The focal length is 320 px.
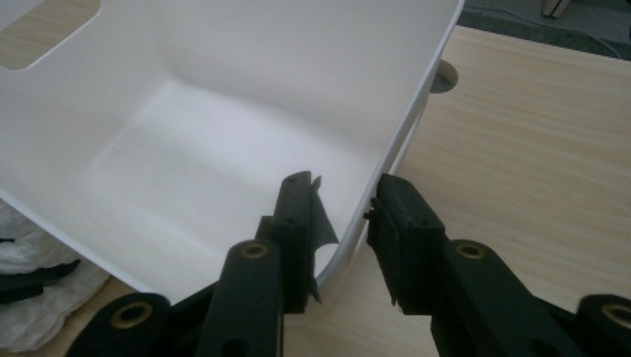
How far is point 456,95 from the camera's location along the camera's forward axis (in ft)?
1.00

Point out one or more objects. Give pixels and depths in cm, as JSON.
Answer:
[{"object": "handle cut-out", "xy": [46, 30], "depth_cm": 37.2}]

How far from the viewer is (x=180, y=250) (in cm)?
23.4

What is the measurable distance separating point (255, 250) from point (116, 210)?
228mm

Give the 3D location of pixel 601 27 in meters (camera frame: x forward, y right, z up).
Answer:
(1.196, 1.066, 0.560)

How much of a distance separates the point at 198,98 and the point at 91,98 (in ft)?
0.27

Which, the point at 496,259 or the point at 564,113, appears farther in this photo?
the point at 564,113

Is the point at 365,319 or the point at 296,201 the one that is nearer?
the point at 296,201

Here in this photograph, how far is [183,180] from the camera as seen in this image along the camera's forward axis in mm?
262

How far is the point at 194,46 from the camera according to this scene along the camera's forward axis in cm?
27.9

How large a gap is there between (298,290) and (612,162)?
314 mm

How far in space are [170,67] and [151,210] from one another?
0.14 meters

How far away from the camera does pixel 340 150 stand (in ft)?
0.89

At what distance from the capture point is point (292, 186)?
0.10m

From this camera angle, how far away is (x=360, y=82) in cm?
23.8

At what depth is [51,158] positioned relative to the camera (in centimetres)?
24.2

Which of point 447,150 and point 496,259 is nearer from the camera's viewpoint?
point 496,259

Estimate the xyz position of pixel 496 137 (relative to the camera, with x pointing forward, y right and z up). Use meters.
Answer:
(0.280, 0.158, 0.035)
